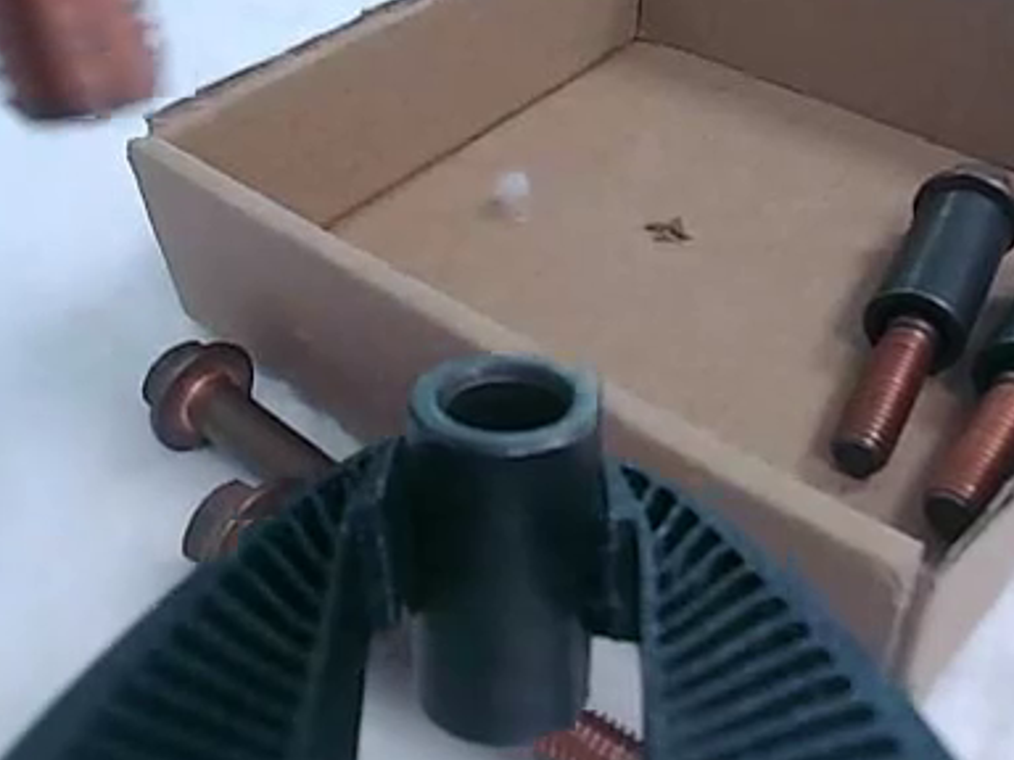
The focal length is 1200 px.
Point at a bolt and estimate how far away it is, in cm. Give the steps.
Position in the image: (917, 320)
Endpoints: (870, 299), (965, 344)
Apparent size = sqrt((965 - 870)**2 + (344 - 299)**2) = 105 px
Actual size ~ 2.0 cm
Depth = focal length * actual size / apparent size = 1200 * 2.0 / 105 = 22.9 cm
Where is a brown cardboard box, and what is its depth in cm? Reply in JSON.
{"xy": [735, 69], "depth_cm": 33.5}
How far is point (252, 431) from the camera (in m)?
0.218
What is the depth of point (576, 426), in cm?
11.8
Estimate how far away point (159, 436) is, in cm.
22.8
